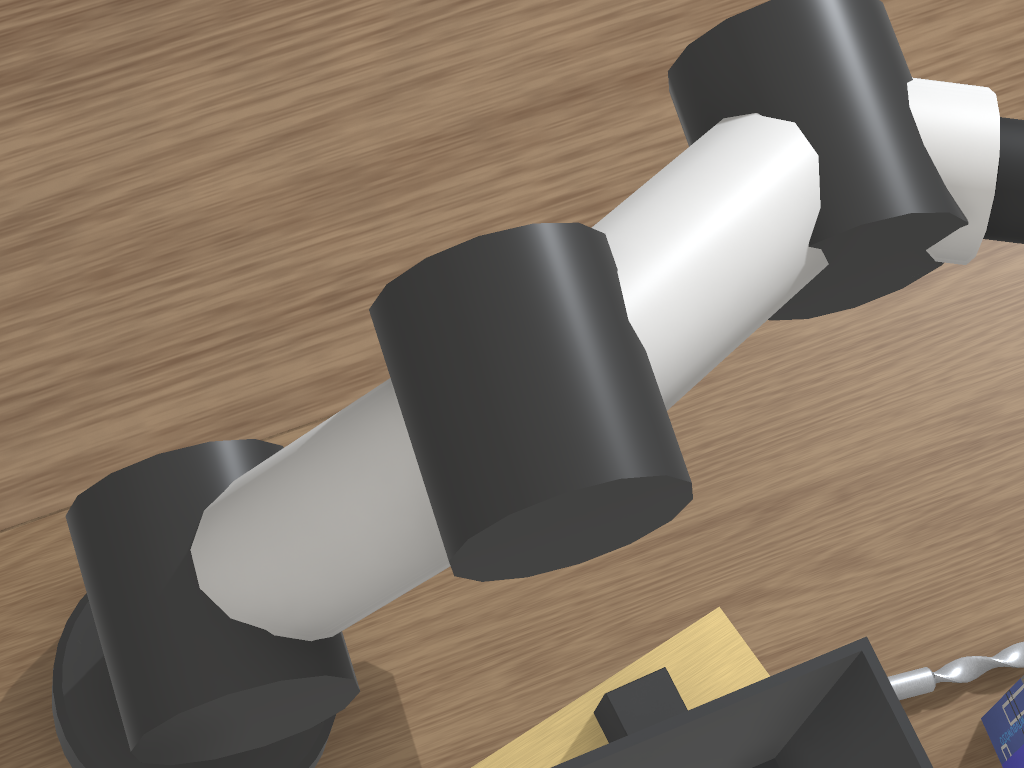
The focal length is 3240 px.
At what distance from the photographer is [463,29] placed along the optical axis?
2590 millimetres

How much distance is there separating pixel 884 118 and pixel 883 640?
323 mm

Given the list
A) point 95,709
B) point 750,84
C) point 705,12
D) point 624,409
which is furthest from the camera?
point 705,12

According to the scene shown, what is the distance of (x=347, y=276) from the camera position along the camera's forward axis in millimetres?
2493

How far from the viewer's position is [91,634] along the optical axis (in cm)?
146.3

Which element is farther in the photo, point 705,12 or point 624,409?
point 705,12

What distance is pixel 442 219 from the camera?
2523 millimetres

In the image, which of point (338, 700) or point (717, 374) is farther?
point (717, 374)

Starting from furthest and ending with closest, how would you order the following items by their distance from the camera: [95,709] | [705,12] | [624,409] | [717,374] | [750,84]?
[705,12], [717,374], [95,709], [750,84], [624,409]

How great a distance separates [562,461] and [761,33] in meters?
0.245

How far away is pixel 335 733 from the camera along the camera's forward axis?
1499 millimetres

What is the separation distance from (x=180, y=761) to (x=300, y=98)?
1.231 m

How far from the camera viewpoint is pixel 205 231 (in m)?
2.490

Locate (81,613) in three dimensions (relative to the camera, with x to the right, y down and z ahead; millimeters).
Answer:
(-195, 104, 1466)

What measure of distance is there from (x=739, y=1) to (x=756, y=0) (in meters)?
0.014

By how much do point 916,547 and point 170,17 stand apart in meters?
1.145

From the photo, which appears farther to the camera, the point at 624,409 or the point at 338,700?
the point at 338,700

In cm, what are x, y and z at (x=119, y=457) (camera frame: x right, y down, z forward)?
(-29.2, 5.5, 240.9)

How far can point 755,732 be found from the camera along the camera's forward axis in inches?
56.53

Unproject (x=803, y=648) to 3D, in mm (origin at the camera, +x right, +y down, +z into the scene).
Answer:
(139, 127, 1549)

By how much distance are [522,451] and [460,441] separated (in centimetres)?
2.7

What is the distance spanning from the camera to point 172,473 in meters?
1.334

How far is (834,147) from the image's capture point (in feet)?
4.341
